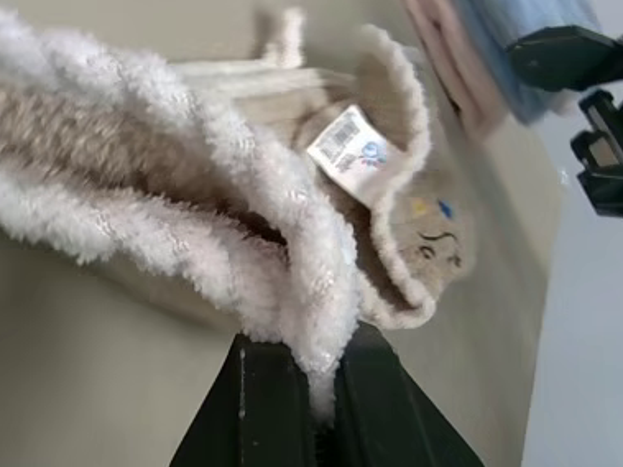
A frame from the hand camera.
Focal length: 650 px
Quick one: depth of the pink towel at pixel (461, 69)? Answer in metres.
0.440
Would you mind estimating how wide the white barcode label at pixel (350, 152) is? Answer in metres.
0.031
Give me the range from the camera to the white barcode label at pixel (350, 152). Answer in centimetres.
25.2
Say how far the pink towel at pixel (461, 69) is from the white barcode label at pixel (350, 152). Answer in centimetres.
23.8
